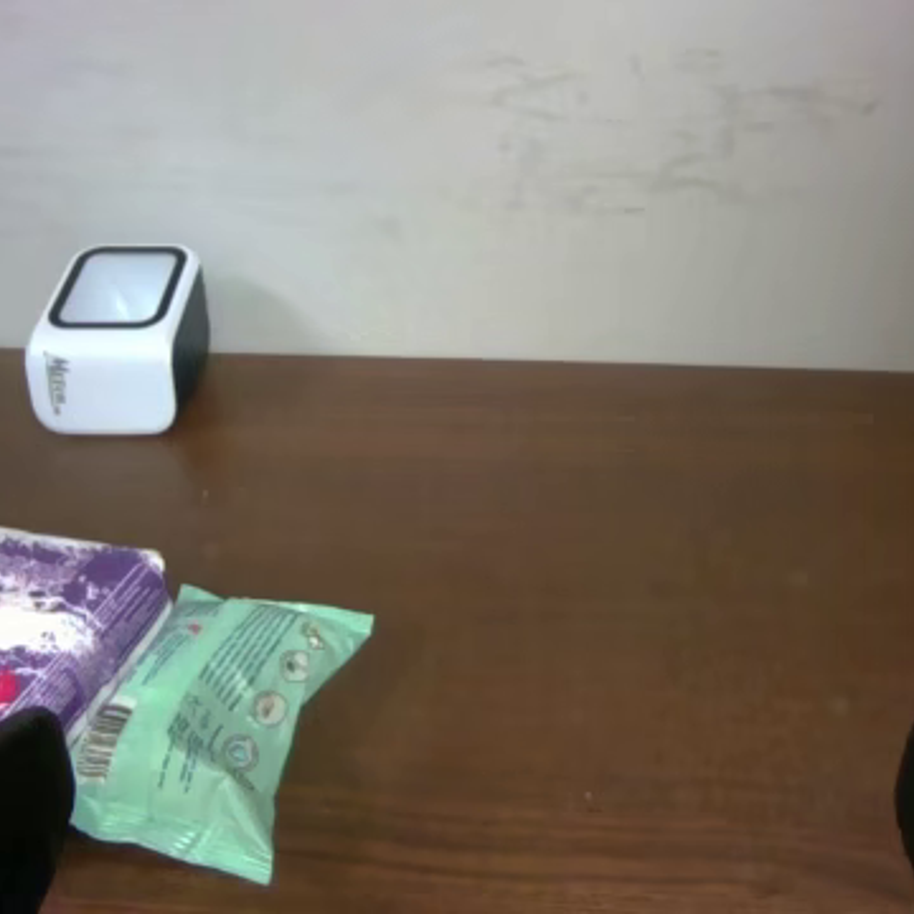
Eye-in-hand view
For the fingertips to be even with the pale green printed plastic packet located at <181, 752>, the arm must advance 12.2 centimetres.
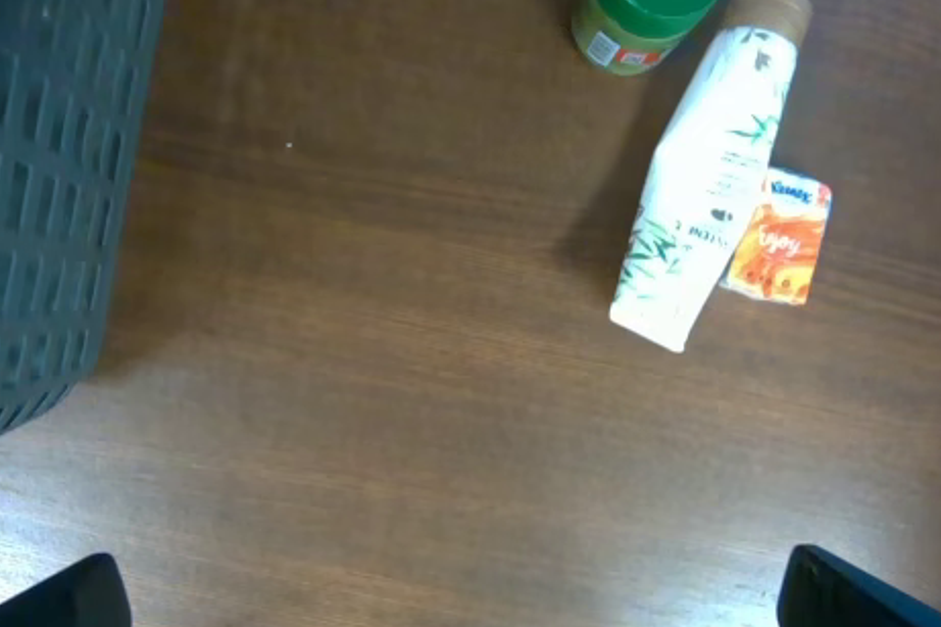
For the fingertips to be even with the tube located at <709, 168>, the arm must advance 32.6 centimetres.
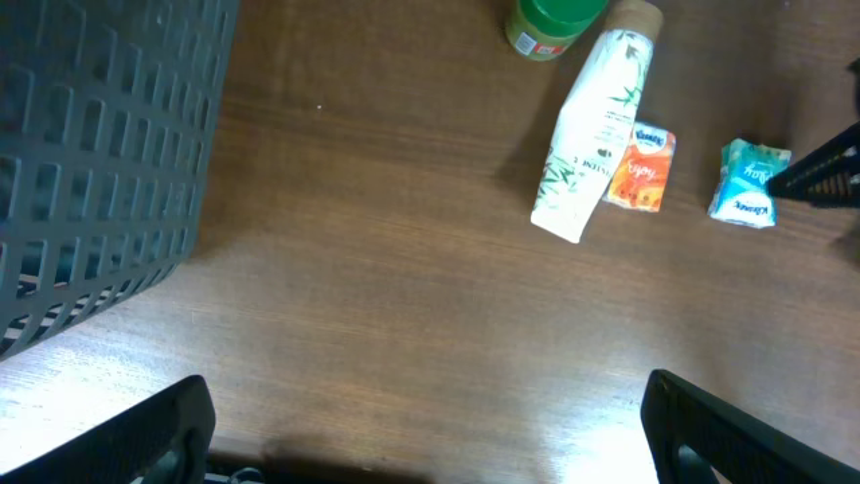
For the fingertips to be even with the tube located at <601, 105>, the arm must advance 33.0 centimetres.
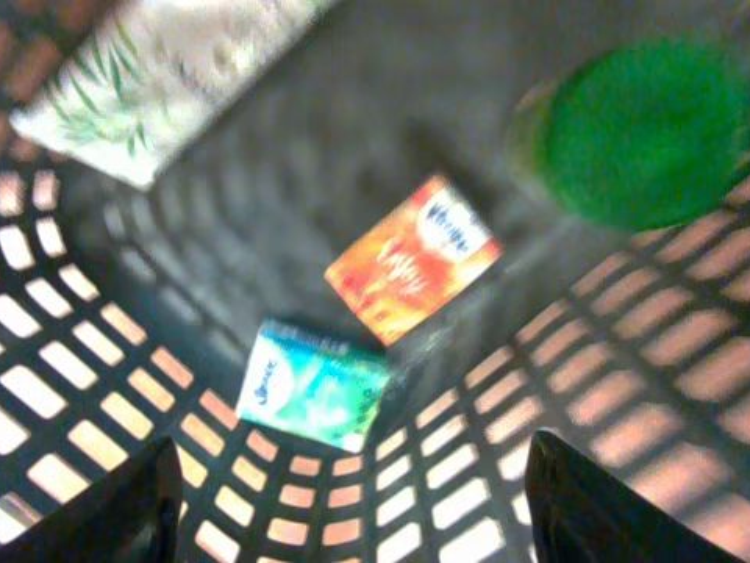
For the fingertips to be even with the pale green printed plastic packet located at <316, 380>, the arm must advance 14.8 centimetres.
